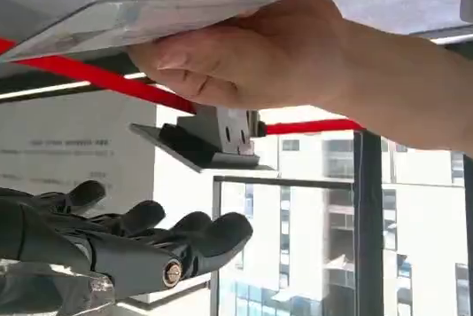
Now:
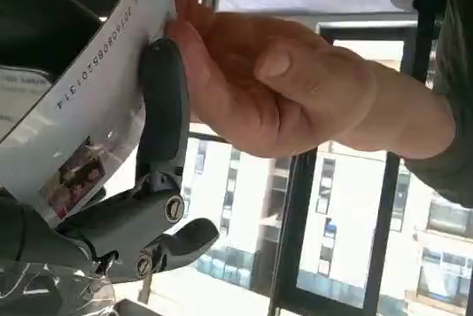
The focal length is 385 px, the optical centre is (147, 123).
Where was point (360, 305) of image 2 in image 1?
out of view
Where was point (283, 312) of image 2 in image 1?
out of view
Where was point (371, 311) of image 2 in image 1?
out of view
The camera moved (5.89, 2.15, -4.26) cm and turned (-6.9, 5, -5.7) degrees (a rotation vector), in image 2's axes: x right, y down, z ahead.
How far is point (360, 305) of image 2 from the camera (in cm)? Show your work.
Match in image 1: out of view, so can't triangulate
Estimated depth: about 300.9 cm
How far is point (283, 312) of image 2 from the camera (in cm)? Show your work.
Match in image 1: out of view, so can't triangulate
Estimated depth: about 333.7 cm
